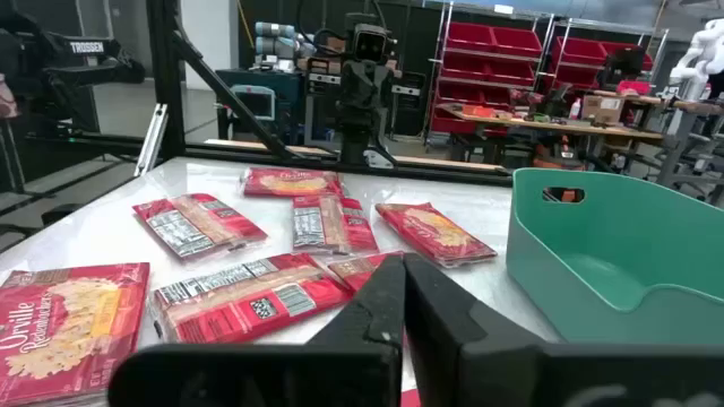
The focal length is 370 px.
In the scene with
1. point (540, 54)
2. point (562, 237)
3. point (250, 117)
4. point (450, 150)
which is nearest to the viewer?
point (562, 237)

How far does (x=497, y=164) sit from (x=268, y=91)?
1.85 meters

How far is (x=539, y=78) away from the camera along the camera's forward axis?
4251 millimetres

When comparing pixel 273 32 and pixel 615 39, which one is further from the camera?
pixel 615 39

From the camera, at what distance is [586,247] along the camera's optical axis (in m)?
0.47

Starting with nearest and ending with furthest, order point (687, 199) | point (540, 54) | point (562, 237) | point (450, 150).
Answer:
point (687, 199) < point (562, 237) < point (450, 150) < point (540, 54)

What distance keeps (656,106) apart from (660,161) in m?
0.57

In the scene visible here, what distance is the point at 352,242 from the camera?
457 millimetres

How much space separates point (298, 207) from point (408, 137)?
426.0 centimetres

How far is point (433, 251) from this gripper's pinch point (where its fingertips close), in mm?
352

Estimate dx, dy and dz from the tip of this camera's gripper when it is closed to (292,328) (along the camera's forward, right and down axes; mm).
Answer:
(211, -72, 89)

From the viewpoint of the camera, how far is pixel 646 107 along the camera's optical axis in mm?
3244

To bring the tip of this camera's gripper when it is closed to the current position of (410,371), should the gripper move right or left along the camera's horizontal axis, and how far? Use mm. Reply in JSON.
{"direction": "right", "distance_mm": 27}

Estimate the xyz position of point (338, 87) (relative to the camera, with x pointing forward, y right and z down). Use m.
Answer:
(0.558, -0.037, -0.181)

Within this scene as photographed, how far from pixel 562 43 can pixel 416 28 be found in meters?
1.66

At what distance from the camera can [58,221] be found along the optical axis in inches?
17.55

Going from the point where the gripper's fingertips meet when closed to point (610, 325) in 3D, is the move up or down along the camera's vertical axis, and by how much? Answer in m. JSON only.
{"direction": "down", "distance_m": 0.070}

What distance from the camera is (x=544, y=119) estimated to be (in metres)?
3.10

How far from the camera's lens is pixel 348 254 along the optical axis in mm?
439

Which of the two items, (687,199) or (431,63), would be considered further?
(431,63)

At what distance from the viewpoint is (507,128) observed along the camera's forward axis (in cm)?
305.2

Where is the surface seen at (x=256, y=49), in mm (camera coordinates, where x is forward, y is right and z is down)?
(2654, -778, -1144)

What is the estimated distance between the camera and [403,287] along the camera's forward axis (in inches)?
3.21

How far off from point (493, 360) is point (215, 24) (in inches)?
209.00

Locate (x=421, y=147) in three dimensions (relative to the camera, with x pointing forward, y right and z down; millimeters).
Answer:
(4303, 685, -688)

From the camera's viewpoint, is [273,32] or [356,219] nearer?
[356,219]

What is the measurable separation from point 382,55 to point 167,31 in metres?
0.39
